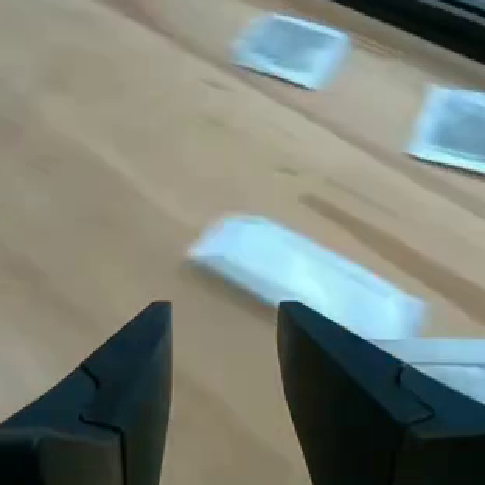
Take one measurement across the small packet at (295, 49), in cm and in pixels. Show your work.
True size ≈ 5.9 cm
Edges: (243, 32), (337, 64)
Apparent size = √((337 − 243)² + (64 − 32)²) = 99 px
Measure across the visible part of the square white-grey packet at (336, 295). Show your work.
True size ≈ 9.1 cm
Edges: (206, 230), (412, 333)
Apparent size = √((412 − 206)² + (333 − 230)²) = 230 px
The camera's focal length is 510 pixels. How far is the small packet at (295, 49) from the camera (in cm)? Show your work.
Depth = focal length × true size / apparent size = 510 × 5.9 / 99 = 30.4 cm
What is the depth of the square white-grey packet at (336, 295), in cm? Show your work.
Depth = focal length × true size / apparent size = 510 × 9.1 / 230 = 20.2 cm
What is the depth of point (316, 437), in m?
0.08
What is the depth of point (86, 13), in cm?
33.0
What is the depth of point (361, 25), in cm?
29.7
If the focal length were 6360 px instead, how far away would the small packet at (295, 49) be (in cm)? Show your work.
Depth = focal length × true size / apparent size = 6360 × 5.9 / 99 = 379.0 cm
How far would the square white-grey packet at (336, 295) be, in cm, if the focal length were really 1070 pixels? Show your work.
Depth = focal length × true size / apparent size = 1070 × 9.1 / 230 = 42.3 cm
